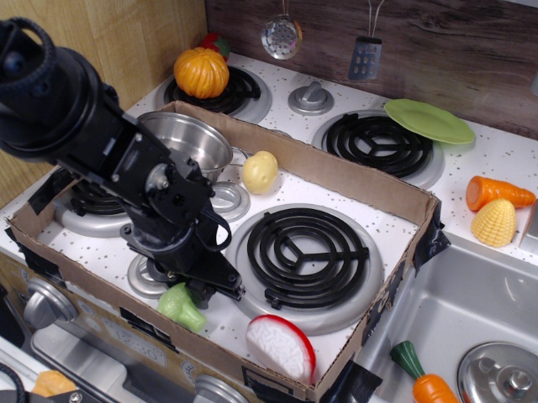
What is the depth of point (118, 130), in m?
0.232
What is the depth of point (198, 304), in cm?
39.9
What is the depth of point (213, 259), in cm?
36.3
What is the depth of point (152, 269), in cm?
38.0
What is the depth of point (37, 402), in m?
0.258
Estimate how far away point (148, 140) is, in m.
0.245
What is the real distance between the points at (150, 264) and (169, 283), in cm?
2.9
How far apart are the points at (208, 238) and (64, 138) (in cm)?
18.7
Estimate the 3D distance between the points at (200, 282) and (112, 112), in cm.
17.5
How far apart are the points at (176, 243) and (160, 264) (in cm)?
5.0
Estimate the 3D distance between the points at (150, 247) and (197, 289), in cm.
6.3
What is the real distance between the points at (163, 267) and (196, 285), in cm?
2.7
